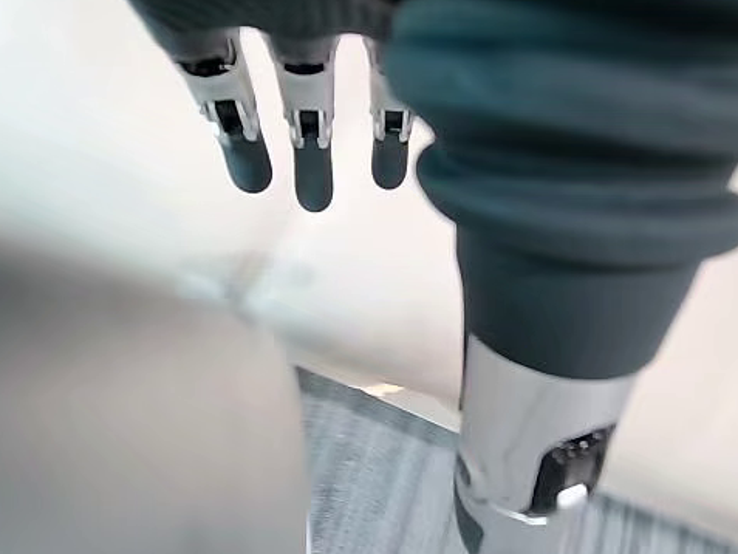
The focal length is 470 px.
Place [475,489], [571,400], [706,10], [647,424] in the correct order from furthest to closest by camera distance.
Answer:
1. [647,424]
2. [475,489]
3. [571,400]
4. [706,10]

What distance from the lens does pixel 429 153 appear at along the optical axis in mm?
67

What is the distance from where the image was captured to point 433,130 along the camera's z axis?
0.205ft

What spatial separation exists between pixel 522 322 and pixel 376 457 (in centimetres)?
60.7

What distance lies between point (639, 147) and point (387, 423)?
0.626 metres

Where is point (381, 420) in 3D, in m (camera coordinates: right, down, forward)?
(0.017, 0.195, 0.638)

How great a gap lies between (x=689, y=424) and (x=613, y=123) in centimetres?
39.5

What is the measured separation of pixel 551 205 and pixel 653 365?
13.29 inches

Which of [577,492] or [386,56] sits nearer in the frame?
[386,56]

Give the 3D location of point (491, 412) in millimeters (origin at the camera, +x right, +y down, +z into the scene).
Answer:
(20, 22, 77)

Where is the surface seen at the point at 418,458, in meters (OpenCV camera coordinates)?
(0.069, 0.253, 0.649)

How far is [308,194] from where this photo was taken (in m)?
0.194

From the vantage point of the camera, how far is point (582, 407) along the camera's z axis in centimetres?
7.0

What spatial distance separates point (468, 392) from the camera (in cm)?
8.2

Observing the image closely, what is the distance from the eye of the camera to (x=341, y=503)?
0.593 metres

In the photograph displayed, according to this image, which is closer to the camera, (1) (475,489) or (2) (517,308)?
(2) (517,308)

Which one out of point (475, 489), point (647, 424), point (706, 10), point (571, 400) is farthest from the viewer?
point (647, 424)

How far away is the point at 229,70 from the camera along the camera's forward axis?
0.123 metres

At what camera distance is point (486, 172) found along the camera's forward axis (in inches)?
2.38

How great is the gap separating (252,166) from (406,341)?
165 millimetres

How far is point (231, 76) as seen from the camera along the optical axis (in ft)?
0.414

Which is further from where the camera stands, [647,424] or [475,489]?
[647,424]

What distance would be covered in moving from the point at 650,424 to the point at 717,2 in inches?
14.81
